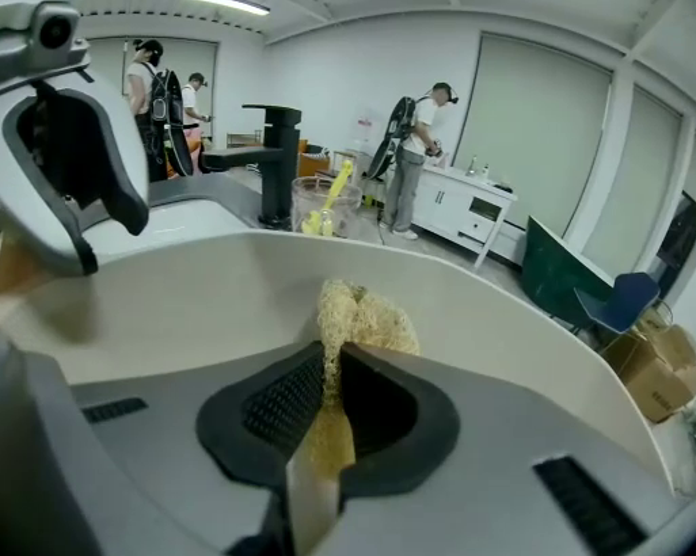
The camera is separated from the point at column 407, row 137 by 1.60 metres.
Comparing how far the point at column 257, row 343 and the point at column 316, row 102 are from the camera, the farther is the point at column 316, row 102.
The distance between the lens and the point at column 407, row 139 is 1.60 metres.
The vector from the point at column 185, row 316 to the point at column 273, row 65 has a length of 5.02 metres.
In the depth comparison of the point at column 273, row 65 and the point at column 437, row 179, the closer one is the point at column 437, row 179.
